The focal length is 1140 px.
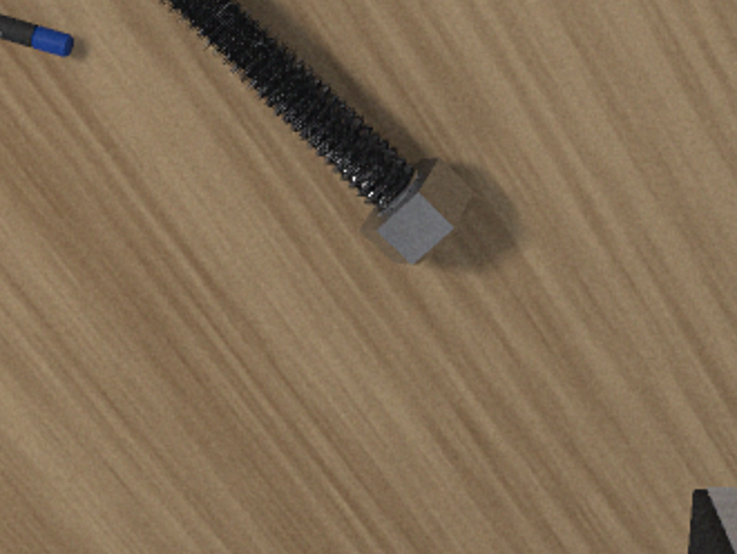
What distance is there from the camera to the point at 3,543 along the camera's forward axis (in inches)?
17.56

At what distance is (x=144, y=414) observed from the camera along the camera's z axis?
41.8 cm

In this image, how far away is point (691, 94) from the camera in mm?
357

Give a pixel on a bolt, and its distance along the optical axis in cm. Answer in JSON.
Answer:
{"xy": [316, 112], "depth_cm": 34.5}

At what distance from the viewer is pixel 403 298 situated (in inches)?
15.46
